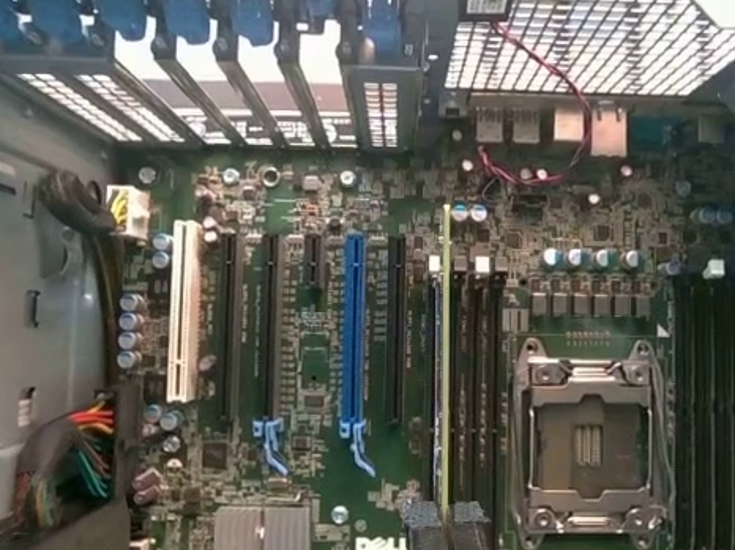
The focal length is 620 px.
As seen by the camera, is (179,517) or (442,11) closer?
(442,11)

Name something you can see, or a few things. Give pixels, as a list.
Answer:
- ram [445, 355]

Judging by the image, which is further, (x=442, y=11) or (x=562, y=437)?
(x=562, y=437)

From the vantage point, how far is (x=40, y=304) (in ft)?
0.86

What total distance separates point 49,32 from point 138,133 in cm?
9.1

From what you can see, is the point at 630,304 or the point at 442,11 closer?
the point at 442,11

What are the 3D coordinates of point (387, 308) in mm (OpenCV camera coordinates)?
(10, 16, 308)

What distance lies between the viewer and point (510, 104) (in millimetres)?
290

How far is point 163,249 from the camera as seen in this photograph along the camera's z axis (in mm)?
309

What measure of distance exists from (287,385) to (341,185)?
103 millimetres

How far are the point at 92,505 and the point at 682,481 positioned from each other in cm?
27.2

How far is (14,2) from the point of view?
0.21 metres

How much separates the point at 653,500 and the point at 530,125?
193 mm

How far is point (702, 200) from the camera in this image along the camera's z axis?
306 millimetres

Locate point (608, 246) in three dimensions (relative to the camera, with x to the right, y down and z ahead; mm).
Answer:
(122, -14, 306)

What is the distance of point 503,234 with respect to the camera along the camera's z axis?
30.9cm

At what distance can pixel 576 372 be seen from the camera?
0.30m

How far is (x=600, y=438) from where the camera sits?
0.974 ft
